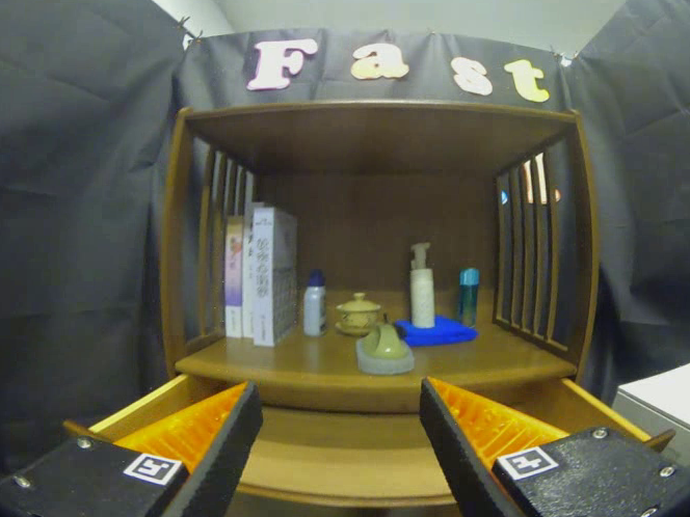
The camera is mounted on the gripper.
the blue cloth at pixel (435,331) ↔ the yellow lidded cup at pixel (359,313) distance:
14.1 cm
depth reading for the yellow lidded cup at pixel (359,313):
59.9 cm
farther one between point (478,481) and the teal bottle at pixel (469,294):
The teal bottle at pixel (469,294)
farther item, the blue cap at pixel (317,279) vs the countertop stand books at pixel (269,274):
The blue cap
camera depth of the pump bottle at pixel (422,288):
62.8 cm
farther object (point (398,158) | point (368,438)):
Point (398,158)
